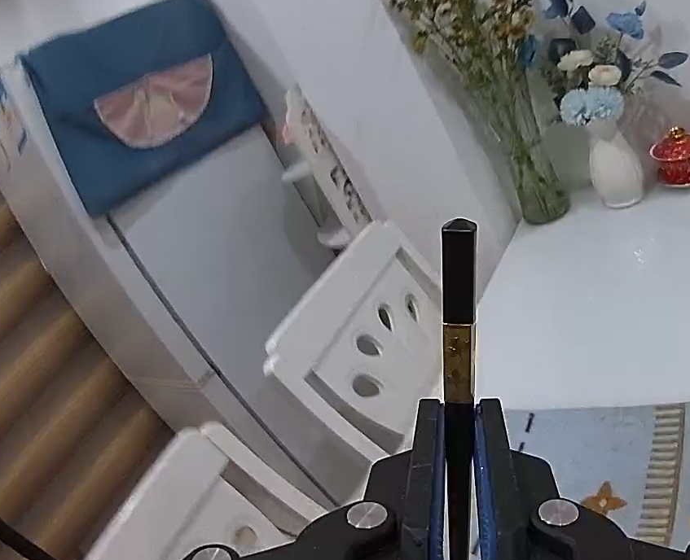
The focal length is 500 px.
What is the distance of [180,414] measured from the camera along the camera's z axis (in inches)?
50.55

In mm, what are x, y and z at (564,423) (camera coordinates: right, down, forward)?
(226, 153, 476)

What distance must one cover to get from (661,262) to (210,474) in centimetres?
66.0

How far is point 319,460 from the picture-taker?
4.000 ft

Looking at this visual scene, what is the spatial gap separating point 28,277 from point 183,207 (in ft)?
2.356

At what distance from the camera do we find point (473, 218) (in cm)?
88.1

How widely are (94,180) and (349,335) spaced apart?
0.606m

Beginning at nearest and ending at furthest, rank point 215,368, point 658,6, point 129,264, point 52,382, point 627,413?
point 627,413 < point 658,6 < point 129,264 < point 215,368 < point 52,382

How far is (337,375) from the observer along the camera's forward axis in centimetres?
68.2

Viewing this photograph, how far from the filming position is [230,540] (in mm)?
538

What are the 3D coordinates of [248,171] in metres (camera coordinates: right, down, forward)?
(-0.239, -0.258, 1.180)

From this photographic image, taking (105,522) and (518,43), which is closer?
(518,43)

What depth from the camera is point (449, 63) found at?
2.706ft

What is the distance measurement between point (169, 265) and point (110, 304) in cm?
18.9

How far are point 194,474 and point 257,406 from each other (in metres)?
0.583

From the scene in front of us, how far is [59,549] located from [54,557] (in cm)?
3.2

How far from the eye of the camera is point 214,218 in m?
1.109

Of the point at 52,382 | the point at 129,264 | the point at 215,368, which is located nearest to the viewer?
the point at 129,264

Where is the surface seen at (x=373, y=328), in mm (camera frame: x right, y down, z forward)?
(42, 73, 753)

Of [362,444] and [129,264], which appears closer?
[362,444]

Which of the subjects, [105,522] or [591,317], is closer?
[591,317]

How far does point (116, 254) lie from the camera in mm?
950

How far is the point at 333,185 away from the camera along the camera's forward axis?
97.4cm
